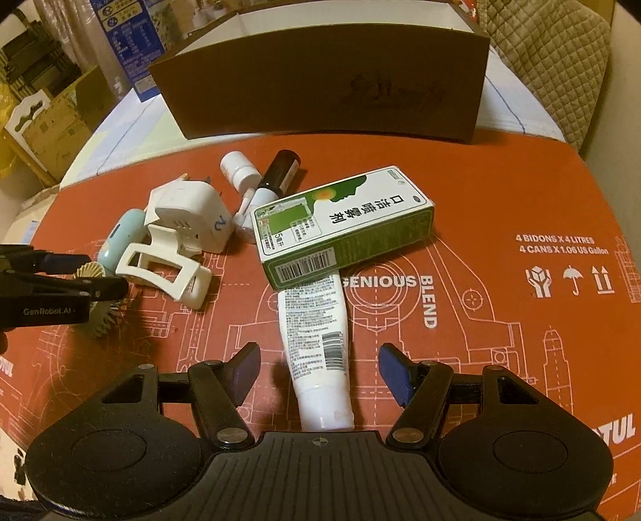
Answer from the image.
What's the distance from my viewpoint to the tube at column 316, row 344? Its depth is about 16.5 cm.
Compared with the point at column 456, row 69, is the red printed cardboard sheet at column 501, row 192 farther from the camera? yes
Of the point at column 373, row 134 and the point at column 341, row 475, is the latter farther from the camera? no
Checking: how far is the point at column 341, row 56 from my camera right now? Close to 20.6 cm.
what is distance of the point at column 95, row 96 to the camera Roughly 78.7 cm.
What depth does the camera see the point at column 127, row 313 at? Maybe 22.0 cm.
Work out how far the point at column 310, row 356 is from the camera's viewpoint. Around 16.0 cm.
